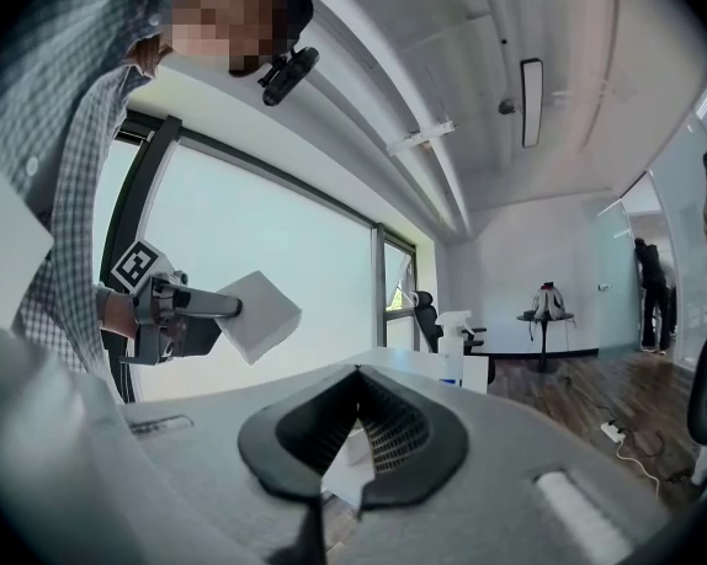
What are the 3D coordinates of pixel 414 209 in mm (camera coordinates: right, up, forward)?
(638, 756, 1799)

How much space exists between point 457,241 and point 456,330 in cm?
300.5

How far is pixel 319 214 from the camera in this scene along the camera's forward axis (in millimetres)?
1282

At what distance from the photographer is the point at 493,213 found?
2555 millimetres

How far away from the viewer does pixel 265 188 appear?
95.2 centimetres

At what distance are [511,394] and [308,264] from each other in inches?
91.80

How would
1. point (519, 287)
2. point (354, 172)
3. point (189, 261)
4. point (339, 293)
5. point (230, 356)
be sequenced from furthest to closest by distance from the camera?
1. point (519, 287)
2. point (339, 293)
3. point (354, 172)
4. point (230, 356)
5. point (189, 261)

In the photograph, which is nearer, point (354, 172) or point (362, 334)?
point (354, 172)

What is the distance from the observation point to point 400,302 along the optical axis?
243.3 centimetres

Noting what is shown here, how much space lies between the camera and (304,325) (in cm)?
114.8

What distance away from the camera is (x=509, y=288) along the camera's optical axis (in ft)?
7.816

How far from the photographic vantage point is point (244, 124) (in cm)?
58.7

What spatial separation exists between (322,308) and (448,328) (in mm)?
959

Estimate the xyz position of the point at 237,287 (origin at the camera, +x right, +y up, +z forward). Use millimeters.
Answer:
(-158, -8, 231)

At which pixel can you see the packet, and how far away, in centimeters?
(264, 315), 22.3 centimeters

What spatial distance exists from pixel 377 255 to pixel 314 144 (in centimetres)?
112.3

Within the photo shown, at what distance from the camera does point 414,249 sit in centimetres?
242.1

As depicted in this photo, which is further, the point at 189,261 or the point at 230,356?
the point at 230,356
